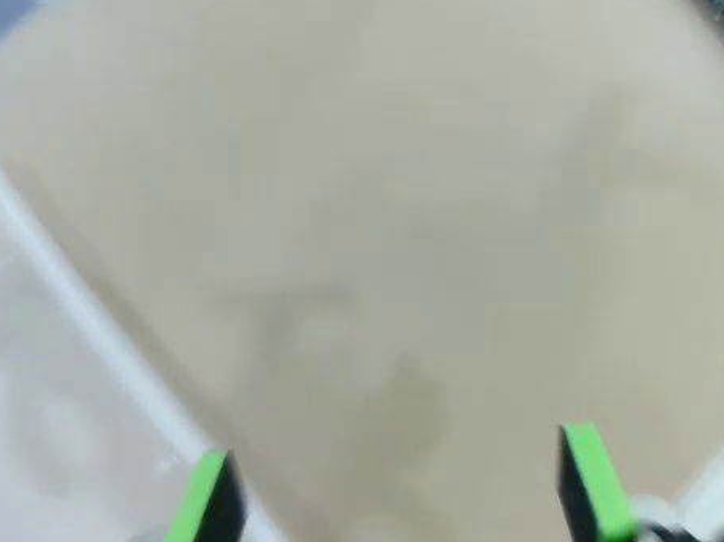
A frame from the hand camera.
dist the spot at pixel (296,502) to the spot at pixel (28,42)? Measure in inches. The direct distance between the spot at pixel (296,502) and the spot at pixel (28,42) works out to 15.0 in.
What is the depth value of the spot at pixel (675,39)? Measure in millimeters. Seen from the camera, the spot at pixel (675,39) lies at a depth of 418 mm.
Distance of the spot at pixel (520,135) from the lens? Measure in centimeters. The range from the camera to the spot at pixel (520,135) is 39.1 cm.
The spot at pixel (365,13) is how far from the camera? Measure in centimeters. The range from the camera to the spot at pixel (365,13) is 39.1 cm.
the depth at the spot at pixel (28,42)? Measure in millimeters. Along the camera's viewing axis, the spot at pixel (28,42) is 363 mm out.
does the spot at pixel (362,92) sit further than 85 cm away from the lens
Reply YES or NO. NO
